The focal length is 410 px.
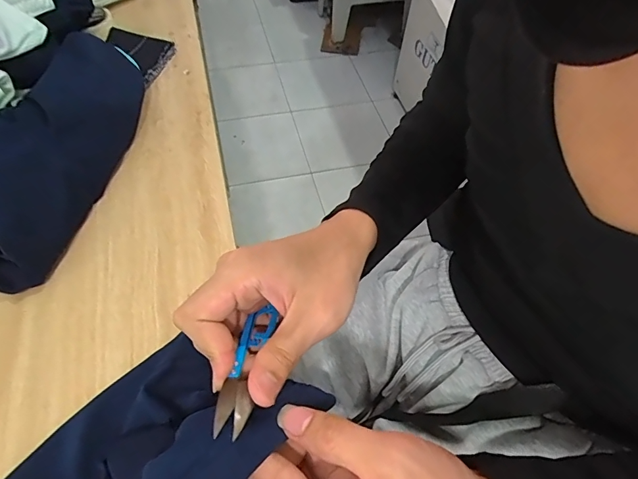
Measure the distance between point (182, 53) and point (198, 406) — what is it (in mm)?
670

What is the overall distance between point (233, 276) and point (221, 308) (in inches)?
0.79

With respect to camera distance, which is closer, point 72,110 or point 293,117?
point 72,110

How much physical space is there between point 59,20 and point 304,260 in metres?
0.749

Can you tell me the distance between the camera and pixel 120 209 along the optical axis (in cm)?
57.7

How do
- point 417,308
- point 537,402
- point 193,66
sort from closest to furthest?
point 537,402 → point 417,308 → point 193,66

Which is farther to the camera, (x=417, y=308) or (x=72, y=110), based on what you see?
(x=72, y=110)

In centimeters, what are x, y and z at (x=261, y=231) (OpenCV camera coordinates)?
(-22.3, -2.9, 159.6)

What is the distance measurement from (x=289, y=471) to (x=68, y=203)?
541 millimetres

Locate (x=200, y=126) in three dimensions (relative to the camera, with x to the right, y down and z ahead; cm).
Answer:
(-19.7, -18.8, 68.1)

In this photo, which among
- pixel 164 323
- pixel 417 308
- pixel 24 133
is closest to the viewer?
pixel 417 308

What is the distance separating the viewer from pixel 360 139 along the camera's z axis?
73.56 inches

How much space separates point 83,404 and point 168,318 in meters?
0.120

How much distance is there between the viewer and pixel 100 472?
1.268ft

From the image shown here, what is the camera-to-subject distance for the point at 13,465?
40.0 cm

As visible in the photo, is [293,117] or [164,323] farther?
[293,117]

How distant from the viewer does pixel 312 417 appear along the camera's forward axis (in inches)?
9.21

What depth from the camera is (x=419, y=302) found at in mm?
435

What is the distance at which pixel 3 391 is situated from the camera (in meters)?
0.447

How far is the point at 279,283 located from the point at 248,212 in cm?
137.6

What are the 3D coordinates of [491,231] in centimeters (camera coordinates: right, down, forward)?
(14.6, -0.7, 34.7)

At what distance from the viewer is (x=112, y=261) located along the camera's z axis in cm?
53.4

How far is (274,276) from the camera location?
0.834 ft
